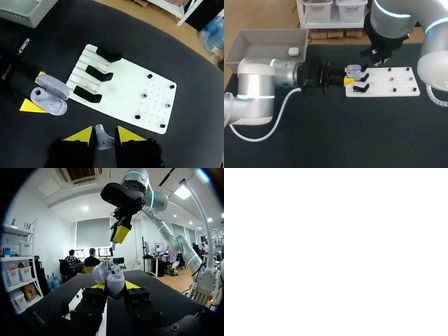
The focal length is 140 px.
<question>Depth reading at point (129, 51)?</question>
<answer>40.2 centimeters</answer>
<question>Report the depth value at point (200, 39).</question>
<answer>156.2 centimeters</answer>
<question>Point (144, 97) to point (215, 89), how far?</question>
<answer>34.0 centimeters</answer>
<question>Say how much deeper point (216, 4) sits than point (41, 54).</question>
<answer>73.1 centimeters</answer>
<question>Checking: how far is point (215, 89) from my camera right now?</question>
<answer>44.3 centimeters</answer>
